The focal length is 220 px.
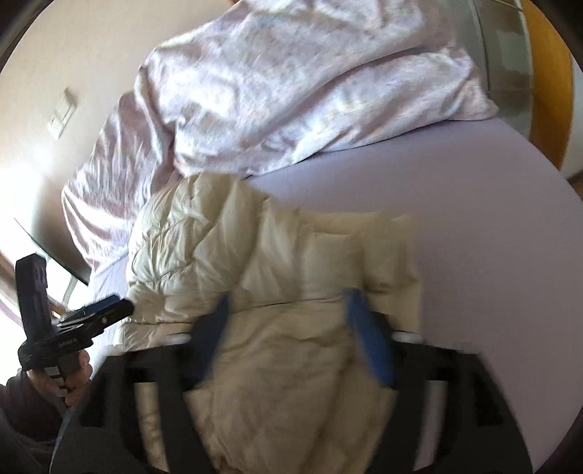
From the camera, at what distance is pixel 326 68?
0.255 m

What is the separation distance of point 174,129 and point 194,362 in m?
0.432

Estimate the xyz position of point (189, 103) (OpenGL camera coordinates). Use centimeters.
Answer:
(-17.6, 23.9, -32.4)

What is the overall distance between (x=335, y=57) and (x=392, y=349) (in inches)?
13.82

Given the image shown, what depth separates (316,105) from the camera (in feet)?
0.980

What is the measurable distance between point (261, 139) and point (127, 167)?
0.305 meters

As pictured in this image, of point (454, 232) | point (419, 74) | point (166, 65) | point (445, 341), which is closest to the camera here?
point (445, 341)

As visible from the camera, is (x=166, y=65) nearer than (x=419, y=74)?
No

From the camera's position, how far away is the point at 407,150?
23.9 centimetres

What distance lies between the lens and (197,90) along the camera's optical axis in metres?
0.306

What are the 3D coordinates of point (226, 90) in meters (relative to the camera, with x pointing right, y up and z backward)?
(-0.097, 0.234, -0.296)

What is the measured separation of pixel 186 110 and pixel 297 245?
36.6 cm

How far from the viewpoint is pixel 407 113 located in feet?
0.870

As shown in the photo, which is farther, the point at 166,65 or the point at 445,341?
the point at 166,65

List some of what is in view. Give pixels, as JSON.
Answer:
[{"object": "wall", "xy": [33, 153]}]

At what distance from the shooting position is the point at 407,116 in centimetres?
26.7

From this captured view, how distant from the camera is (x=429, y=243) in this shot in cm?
14.9

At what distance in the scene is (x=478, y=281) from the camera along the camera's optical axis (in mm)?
112
